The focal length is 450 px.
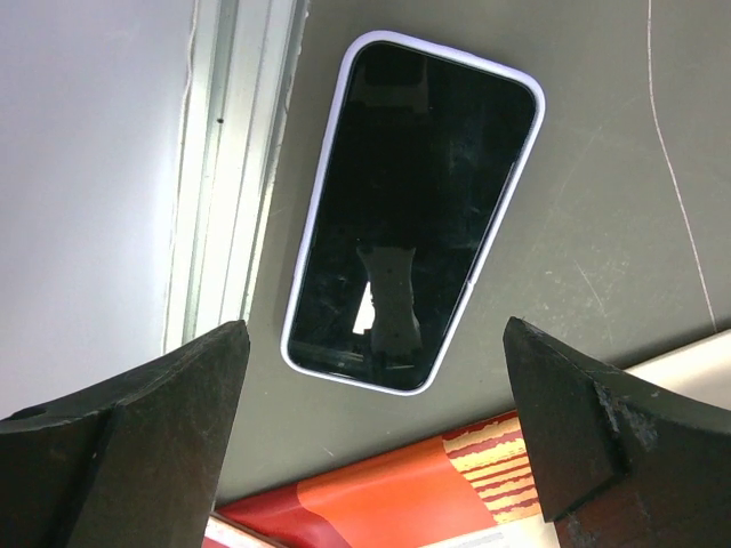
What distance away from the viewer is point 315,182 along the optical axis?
0.570ft

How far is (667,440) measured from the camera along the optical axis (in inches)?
2.55

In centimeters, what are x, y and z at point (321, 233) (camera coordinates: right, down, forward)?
(-2.0, -1.7, 18.4)

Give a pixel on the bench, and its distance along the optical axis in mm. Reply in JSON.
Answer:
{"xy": [594, 228], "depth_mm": 188}

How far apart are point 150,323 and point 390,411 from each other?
5.67 inches

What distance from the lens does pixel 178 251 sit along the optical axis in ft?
0.755

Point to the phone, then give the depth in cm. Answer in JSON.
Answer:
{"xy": [411, 210], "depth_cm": 17.7}

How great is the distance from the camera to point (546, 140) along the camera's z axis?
17.4 centimetres

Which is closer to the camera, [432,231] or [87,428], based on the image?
[87,428]

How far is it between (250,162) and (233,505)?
0.209 m

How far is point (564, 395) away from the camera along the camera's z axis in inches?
3.94

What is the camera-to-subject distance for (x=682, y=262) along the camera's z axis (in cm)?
19.3

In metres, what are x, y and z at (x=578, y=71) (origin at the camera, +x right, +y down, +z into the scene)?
(0.076, -0.075, 0.163)

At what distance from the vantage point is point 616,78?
0.534 feet

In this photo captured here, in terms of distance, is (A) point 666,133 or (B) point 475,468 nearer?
(A) point 666,133

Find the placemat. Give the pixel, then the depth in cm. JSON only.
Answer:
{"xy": [377, 502], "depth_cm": 25.9}

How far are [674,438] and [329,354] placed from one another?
160 mm

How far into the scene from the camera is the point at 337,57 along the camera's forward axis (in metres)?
0.165

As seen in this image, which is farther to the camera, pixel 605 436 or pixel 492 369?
pixel 492 369

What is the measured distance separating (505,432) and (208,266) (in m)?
0.174
